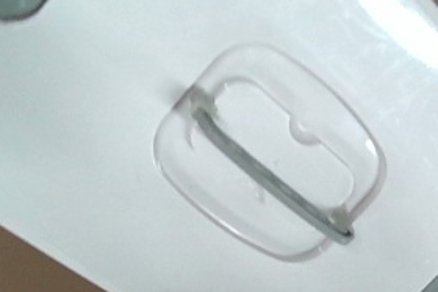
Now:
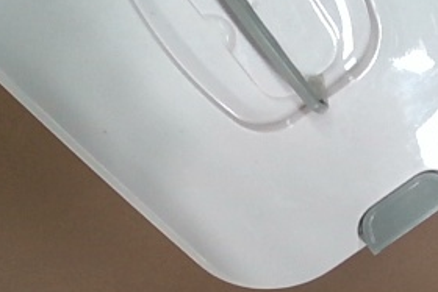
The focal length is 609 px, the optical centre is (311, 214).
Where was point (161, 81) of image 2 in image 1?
[207, 240]
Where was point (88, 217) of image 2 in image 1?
out of view
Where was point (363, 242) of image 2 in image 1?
out of view
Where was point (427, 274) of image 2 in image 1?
out of view
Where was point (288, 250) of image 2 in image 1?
out of view
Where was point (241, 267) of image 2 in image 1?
out of view
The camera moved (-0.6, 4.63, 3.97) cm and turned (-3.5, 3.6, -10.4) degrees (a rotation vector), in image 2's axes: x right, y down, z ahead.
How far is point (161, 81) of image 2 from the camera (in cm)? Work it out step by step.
In image 1: (207, 240)
Lens distortion: small
Corrected for the turn = (207, 240) rotated by (3.5, -3.6, 10.4) degrees = (168, 180)
Disparity in y = 180 − 81 = 99 px
Pixels from centre = 180 − 214 = -34 px
Depth = (focal length × move down − pixels from centre × move ahead) ÷ disparity = (609 × 4.63 − (-34) × 3.97) ÷ 99 = (2819.67 − (-134.98)) ÷ 99 = 2954.65 ÷ 99 = 29.8 cm
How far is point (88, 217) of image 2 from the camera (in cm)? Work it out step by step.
In image 1: out of view, so can't triangulate
Estimated depth ≈ 48.8 cm
